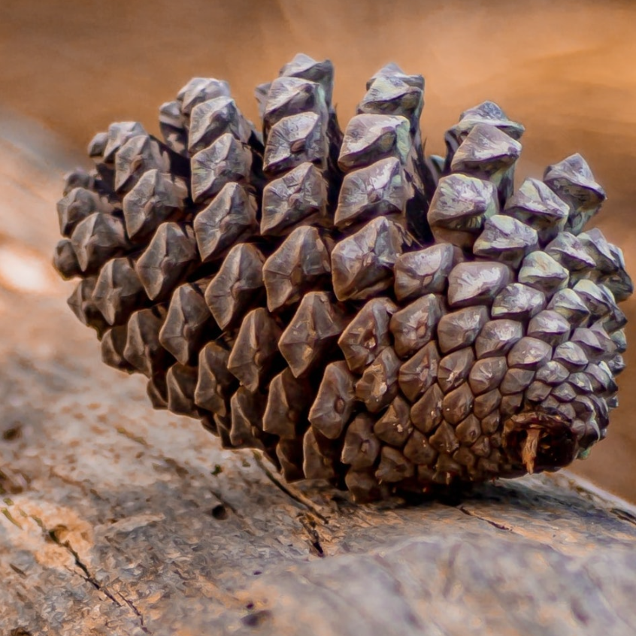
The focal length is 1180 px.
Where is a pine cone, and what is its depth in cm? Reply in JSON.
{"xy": [349, 284], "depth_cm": 17.6}
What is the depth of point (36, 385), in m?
0.234
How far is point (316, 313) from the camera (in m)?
0.178
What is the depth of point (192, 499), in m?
0.201
